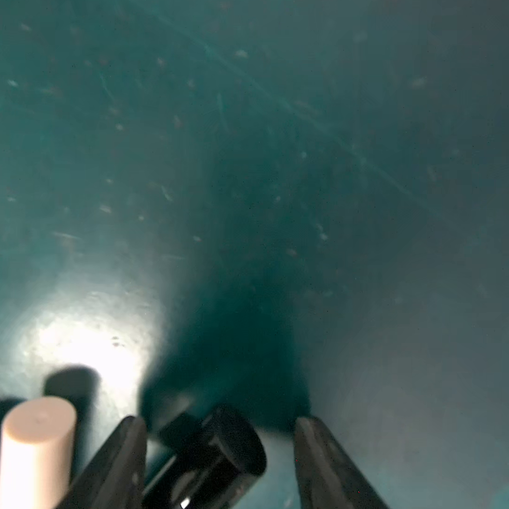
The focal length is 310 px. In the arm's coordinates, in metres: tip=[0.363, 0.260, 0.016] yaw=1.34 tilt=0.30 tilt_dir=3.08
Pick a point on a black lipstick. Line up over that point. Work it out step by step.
Black lipstick: at (206, 468)
Going straight down, the gripper lands at: (215, 436)
Error right in the image ≈ -0.001 m
Error up in the image ≈ 0.004 m
Image right, in the arm's axes = (cos(yaw), sin(yaw)) = (cos(1.34), sin(1.34)) = (0.229, 0.973)
Image up, in the arm's axes = (-sin(yaw), cos(yaw)) = (-0.973, 0.229)
Move = error right * image right + error up * image up = -0.001 * (0.229, 0.973) + 0.004 * (-0.973, 0.229) = (-0.004, 0.000) m
New position = tip + move = (0.363, 0.260) + (-0.004, 0.000) = (0.359, 0.260) m
Length of the move = sqrt((-0.004)^2 + 0.000^2) = 0.004 m
Lined up to begin with (within 0.02 m)? 0.004 < 0.02, so yes
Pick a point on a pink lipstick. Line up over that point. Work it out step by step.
Pink lipstick: at (33, 459)
Going straight down, the gripper lands at: (215, 436)
Error right in the image ≈ -0.050 m
Error up in the image ≈ -0.001 m
Image right, in the arm's axes = (cos(yaw), sin(yaw)) = (cos(1.34), sin(1.34)) = (0.229, 0.973)
Image up, in the arm's axes = (-sin(yaw), cos(yaw)) = (-0.973, 0.229)
Move = error right * image right + error up * image up = -0.050 * (0.229, 0.973) + (-0.001) * (-0.973, 0.229) = (-0.010, -0.049) m
New position = tip + move = (0.363, 0.260) + (-0.010, -0.049) = (0.353, 0.211) m
Length of the move = sqrt((-0.010)^2 + (-0.049)^2) = 0.050 m
Lined up to begin with (within 0.02 m)? 0.050 >= 0.02, so no
